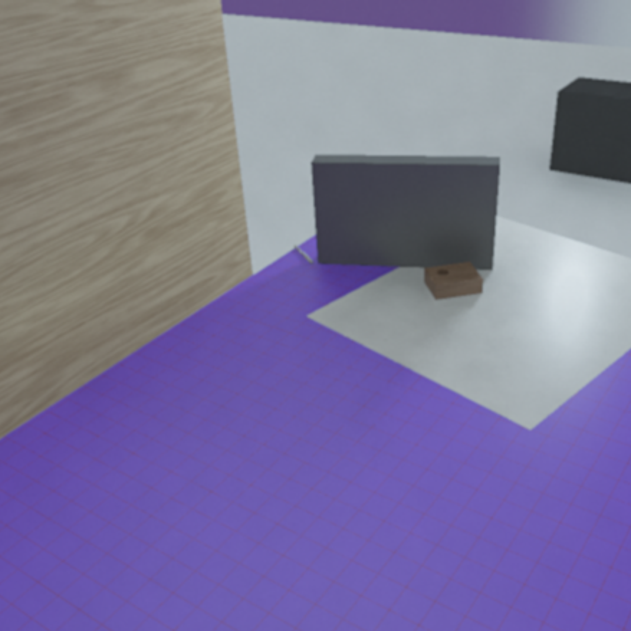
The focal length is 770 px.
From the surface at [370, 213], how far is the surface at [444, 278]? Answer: 13.9 cm
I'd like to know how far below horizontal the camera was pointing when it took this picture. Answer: 31°
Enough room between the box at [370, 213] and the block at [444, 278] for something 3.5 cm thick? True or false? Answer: false
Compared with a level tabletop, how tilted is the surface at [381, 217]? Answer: 90°
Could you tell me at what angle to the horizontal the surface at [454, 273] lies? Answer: 1°
